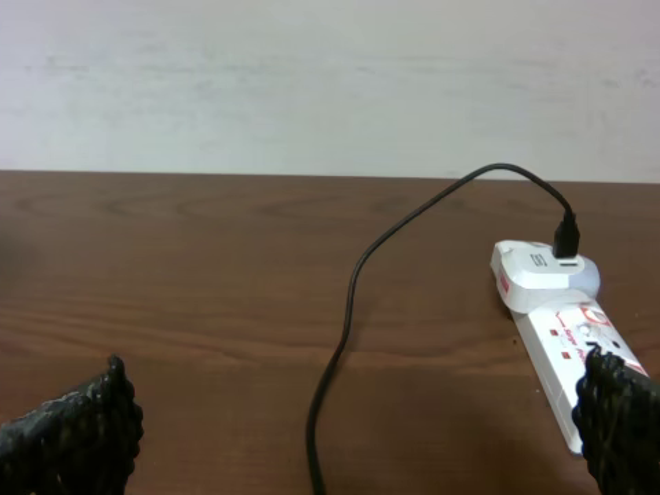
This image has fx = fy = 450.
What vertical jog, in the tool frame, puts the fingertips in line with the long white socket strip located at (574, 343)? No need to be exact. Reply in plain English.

Move the gripper 110 mm down.

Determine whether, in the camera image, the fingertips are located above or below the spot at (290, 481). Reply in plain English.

In the camera image, the fingertips are above the spot at (290, 481).

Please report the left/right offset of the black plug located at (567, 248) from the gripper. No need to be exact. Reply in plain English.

Around 163 mm to the right.

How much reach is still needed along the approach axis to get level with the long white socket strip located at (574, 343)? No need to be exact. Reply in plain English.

170 mm.

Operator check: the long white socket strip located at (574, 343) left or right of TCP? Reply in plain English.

Pretty sure it's right.

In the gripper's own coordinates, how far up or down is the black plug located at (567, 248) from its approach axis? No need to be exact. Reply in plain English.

Shift 70 mm down.

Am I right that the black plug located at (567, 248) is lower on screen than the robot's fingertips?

No.

